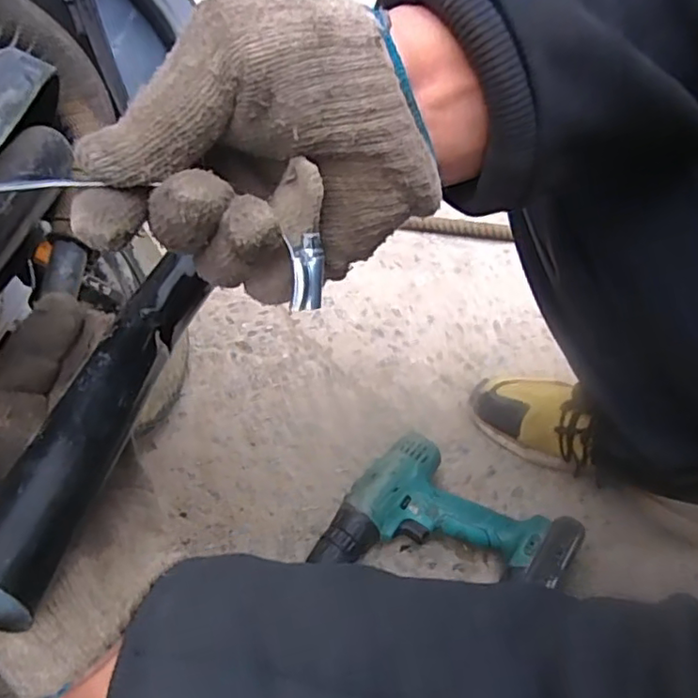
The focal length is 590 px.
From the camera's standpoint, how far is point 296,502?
0.59 metres

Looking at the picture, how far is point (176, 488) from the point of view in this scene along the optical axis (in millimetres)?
589

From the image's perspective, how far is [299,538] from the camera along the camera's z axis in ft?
1.85

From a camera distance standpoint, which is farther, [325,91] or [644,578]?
[644,578]

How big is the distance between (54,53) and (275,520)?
1.391 ft

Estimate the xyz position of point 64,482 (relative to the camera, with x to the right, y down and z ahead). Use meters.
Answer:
(-0.100, 0.047, 0.195)

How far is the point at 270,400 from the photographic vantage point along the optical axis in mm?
674

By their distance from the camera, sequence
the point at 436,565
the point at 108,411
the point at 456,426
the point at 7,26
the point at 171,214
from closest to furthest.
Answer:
1. the point at 171,214
2. the point at 108,411
3. the point at 7,26
4. the point at 436,565
5. the point at 456,426

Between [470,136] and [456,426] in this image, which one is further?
[456,426]

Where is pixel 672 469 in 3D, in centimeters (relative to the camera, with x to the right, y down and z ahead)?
(27.5, 10.8, 52.3)

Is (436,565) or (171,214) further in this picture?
(436,565)

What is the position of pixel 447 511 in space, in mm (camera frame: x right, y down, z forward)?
(91, 157, 550)

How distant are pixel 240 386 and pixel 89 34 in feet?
1.28

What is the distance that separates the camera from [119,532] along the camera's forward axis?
0.772ft

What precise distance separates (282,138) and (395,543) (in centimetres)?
44.2

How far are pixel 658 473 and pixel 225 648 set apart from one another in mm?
461

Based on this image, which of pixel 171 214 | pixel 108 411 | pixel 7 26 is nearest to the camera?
pixel 171 214

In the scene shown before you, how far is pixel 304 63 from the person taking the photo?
0.661ft

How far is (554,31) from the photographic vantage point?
0.753ft

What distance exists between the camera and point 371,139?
0.22 metres

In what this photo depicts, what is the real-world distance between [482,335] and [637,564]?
33.1cm

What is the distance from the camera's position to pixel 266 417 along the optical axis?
0.66 metres

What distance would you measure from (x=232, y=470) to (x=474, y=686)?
0.45 metres
